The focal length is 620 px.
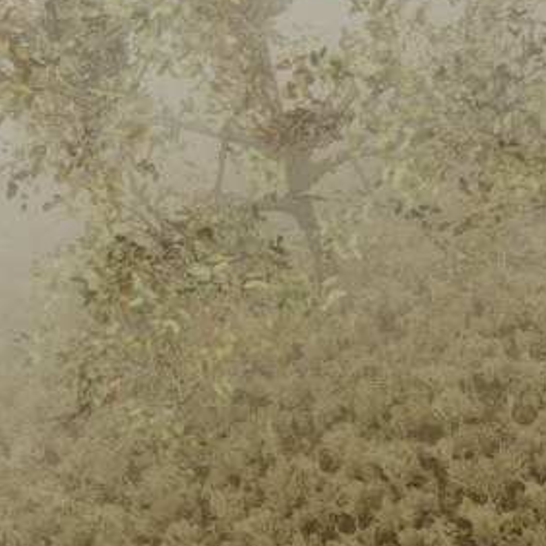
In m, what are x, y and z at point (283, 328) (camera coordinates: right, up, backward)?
(0.16, -1.00, -10.57)

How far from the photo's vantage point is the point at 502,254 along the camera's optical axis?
35.2ft

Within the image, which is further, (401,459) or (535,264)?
(535,264)

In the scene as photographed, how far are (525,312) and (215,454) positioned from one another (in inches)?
203

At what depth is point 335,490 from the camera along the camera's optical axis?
24.4ft

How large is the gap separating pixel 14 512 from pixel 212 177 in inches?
436

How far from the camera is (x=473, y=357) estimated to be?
8835mm

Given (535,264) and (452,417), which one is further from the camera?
(535,264)

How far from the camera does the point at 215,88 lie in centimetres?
665

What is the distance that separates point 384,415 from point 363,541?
2.10 meters

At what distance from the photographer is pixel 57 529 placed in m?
8.22

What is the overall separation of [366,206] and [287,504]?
4139 mm

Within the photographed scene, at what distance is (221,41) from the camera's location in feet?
21.6

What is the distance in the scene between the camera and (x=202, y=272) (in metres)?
5.77

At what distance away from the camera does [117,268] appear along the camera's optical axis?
5.74m

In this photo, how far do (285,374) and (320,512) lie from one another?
2.26 metres

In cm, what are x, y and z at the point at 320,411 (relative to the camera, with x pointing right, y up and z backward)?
(69, -211, -913)

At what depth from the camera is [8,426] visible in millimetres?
10105

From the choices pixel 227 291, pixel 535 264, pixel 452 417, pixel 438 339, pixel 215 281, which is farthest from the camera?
pixel 535 264

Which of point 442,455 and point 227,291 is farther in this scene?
point 442,455

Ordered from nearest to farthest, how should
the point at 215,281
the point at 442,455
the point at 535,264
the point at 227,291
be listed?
the point at 215,281 → the point at 227,291 → the point at 442,455 → the point at 535,264

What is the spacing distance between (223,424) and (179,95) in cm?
1892

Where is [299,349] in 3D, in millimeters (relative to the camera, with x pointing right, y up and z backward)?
(423, -1359, -10529)
